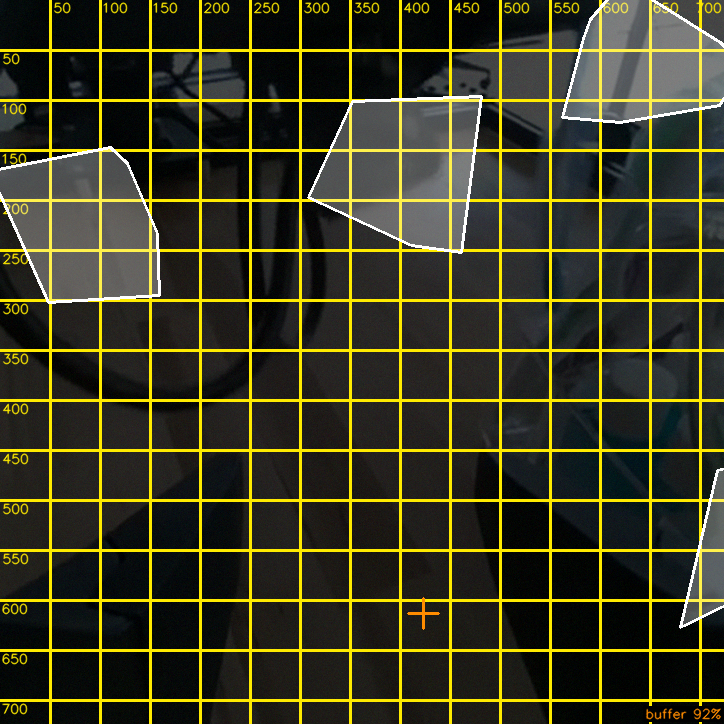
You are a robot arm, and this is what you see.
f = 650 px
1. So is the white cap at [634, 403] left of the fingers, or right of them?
Right
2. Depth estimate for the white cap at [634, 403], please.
22.3 centimetres
